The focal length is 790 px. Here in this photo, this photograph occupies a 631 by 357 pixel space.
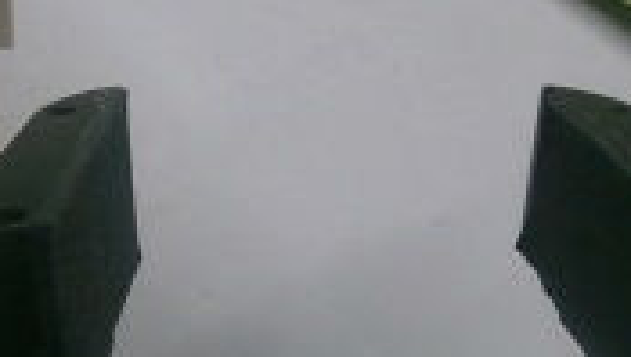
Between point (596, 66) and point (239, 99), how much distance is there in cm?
9.8

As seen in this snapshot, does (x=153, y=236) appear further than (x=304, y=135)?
No

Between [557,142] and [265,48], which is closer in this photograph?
[557,142]

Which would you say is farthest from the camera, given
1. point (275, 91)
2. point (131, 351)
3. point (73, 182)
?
point (275, 91)

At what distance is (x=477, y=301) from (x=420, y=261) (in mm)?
13

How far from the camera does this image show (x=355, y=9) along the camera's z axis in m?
0.203

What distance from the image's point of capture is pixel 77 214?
0.272 feet

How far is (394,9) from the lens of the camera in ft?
0.679

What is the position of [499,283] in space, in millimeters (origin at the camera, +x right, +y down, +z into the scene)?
(36, 21, 156)

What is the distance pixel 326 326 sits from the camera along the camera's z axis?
142 mm

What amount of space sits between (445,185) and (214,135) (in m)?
0.051

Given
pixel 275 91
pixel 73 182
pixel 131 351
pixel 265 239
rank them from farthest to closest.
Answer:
pixel 275 91, pixel 265 239, pixel 131 351, pixel 73 182

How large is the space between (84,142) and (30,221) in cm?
1.9

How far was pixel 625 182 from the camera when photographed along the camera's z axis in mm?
89

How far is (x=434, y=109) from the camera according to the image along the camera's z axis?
7.27 inches

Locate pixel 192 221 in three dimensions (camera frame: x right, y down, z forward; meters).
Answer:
(-0.024, 0.008, 0.150)

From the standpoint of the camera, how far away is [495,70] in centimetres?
19.9

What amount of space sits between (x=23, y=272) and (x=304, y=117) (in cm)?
10.5

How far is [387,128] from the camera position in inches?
6.99

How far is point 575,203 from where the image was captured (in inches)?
3.92

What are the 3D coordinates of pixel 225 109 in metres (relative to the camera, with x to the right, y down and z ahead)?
(-0.020, -0.015, 0.171)

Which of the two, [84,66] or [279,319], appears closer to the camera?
[279,319]

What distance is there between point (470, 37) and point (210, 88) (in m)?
0.072
